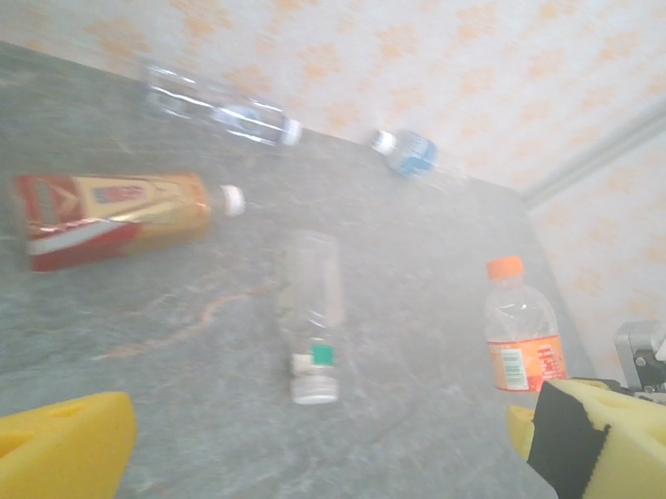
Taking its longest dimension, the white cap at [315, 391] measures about 4.3 centimeters.
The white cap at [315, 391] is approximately 2.5 centimeters in width.
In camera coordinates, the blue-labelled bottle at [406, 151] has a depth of 59.5 centimeters.
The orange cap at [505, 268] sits 35.2 centimeters from the camera.
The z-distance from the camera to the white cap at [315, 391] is 35.5 centimeters.
